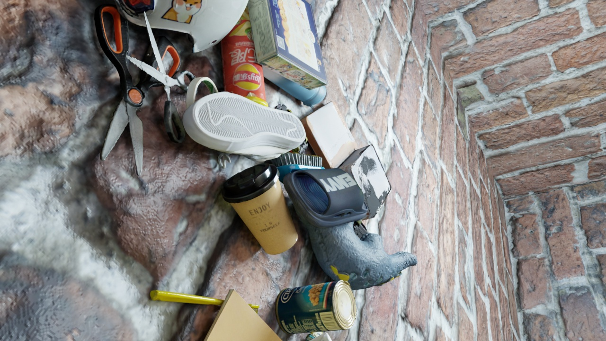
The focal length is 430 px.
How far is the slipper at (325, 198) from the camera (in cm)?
76.7
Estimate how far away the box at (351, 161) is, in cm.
99.3
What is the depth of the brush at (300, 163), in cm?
82.0
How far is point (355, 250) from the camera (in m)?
0.80
